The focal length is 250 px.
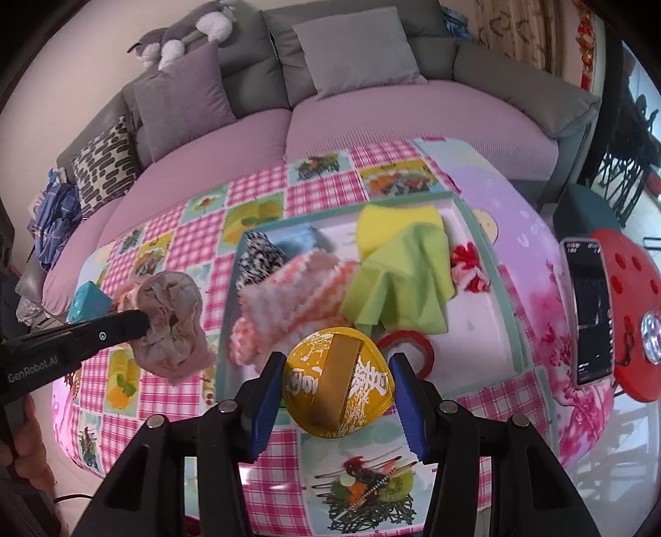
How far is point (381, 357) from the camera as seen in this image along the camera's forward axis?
0.11 meters

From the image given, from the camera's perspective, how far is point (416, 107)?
53.2 cm

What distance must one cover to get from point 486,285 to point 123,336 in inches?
12.03

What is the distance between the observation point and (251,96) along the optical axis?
2.412ft

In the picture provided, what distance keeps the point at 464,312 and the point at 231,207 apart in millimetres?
413

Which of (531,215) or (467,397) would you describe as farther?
(531,215)

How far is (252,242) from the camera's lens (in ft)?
0.83

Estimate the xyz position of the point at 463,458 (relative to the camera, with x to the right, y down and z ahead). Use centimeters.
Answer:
(3.5, 4.6, 5.2)

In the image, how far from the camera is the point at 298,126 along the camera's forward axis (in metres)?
0.63

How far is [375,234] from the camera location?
265 mm

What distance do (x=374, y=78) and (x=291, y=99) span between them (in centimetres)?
35.3

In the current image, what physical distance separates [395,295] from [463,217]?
15.1 centimetres

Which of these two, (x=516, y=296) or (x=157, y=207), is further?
(x=157, y=207)

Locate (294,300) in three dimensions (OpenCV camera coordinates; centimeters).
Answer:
(-3.7, 0.8, 22.9)

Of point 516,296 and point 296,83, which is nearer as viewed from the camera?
point 516,296

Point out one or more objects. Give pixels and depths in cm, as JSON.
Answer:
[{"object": "pink striped cloth", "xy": [298, 298], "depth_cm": 23.0}, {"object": "green cloth", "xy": [401, 285], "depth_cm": 20.5}]

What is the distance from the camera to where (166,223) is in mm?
459

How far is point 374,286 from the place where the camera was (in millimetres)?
216
